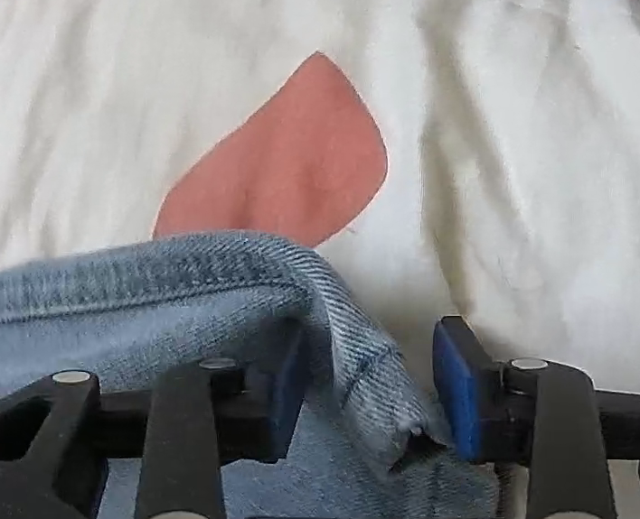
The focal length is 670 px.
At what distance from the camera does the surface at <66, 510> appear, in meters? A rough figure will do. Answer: 0.06m.
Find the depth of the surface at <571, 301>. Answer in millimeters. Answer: 153mm.
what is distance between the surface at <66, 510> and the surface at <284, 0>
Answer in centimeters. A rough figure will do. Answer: 18cm.
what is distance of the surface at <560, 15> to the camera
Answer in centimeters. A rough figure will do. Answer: 17cm.
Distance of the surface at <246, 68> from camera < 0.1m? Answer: No.
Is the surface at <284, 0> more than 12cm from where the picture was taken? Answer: Yes.
